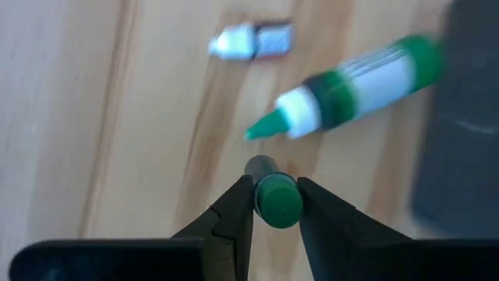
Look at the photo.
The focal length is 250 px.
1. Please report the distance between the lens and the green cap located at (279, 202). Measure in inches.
3.5 in
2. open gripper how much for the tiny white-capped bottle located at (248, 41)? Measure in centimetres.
2.1 cm
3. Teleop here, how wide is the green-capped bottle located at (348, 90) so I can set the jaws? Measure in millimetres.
31 mm
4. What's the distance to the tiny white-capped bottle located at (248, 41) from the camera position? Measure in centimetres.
14.6 cm
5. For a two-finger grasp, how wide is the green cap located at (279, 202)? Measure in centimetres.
1.6 cm
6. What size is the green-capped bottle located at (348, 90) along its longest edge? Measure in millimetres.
121 mm
